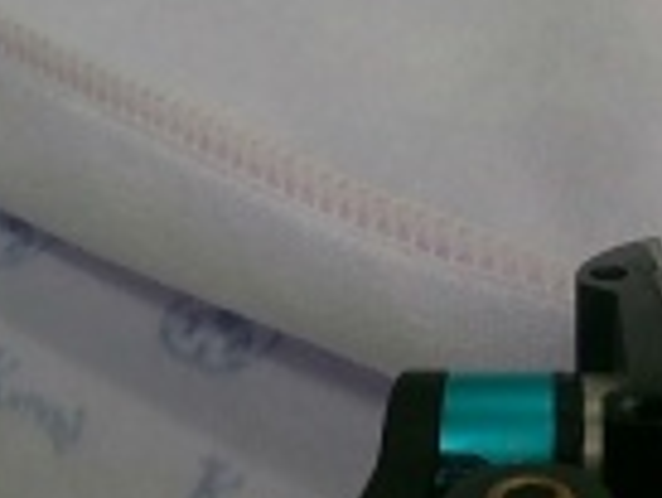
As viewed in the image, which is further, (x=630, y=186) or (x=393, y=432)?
(x=630, y=186)

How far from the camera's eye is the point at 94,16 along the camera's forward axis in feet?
0.728

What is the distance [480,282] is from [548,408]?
4.9 centimetres

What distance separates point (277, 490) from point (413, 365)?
0.027m

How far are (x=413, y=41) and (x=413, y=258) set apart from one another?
0.086 meters

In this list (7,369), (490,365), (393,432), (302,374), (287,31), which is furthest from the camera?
(287,31)

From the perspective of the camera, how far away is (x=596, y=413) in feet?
0.264

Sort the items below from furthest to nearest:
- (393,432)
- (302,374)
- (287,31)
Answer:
1. (287,31)
2. (302,374)
3. (393,432)

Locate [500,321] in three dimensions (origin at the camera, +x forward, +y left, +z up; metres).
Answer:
(0.129, -0.021, -0.009)

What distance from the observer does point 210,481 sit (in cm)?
15.9

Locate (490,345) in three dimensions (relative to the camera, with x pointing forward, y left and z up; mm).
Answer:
(130, -20, -12)

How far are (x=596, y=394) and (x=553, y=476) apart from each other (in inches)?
0.49

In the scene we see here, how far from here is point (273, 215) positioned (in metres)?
0.151

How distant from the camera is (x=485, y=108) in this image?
19.3cm

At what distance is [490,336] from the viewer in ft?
0.426

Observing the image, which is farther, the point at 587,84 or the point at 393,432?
the point at 587,84

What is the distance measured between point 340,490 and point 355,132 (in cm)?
7.3

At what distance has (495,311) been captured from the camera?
12.9 centimetres

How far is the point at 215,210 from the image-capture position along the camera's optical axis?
0.159m

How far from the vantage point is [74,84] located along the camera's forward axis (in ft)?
0.593

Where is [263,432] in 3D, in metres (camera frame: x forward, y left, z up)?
(0.161, 0.009, -0.027)

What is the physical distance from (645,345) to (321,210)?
0.068 m

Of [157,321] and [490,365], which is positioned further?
[157,321]
